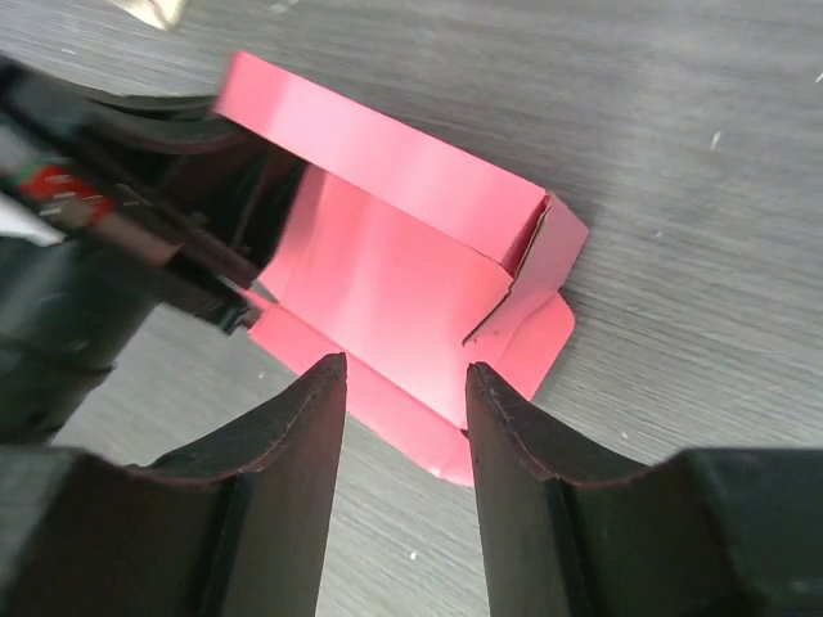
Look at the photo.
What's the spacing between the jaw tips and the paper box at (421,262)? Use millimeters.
93
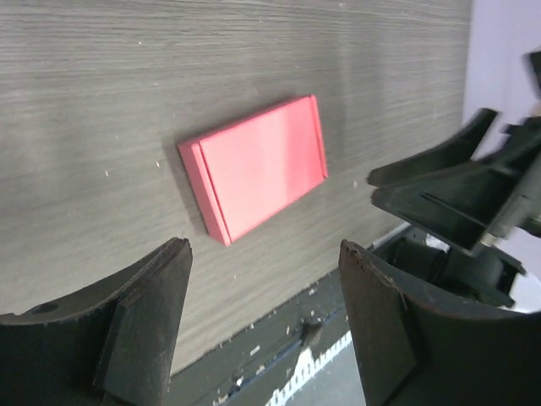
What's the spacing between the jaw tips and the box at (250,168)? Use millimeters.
114
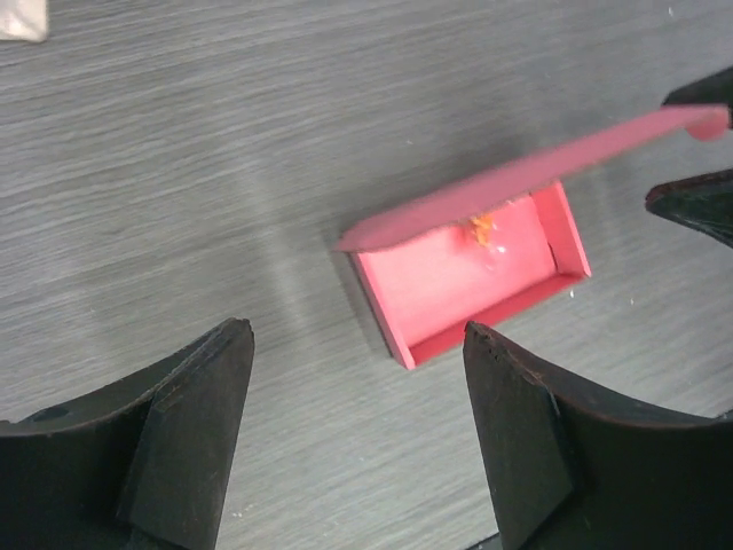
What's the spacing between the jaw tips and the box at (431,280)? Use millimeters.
127
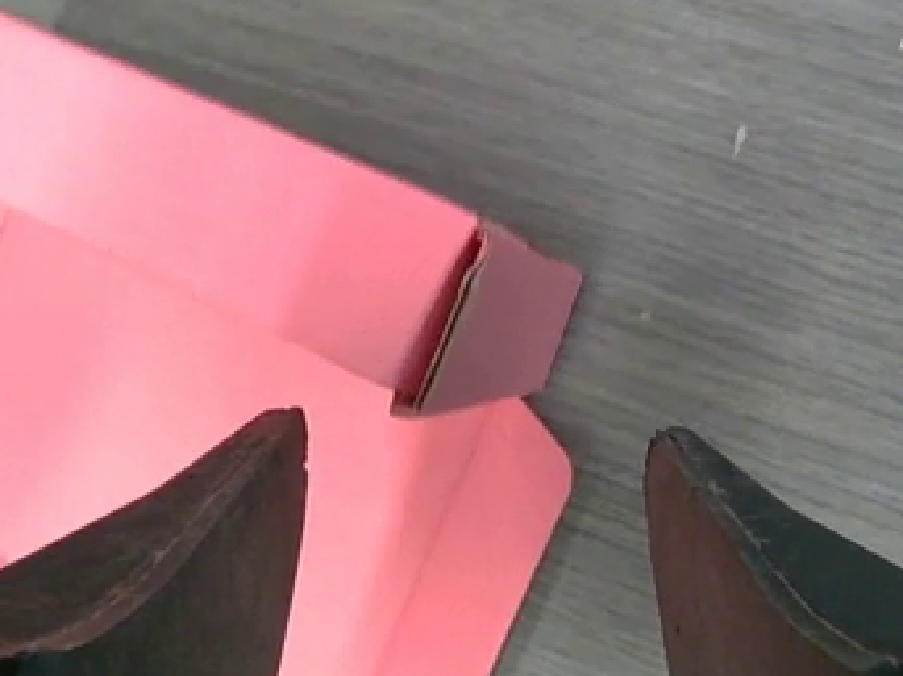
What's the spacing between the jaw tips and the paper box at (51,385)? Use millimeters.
117
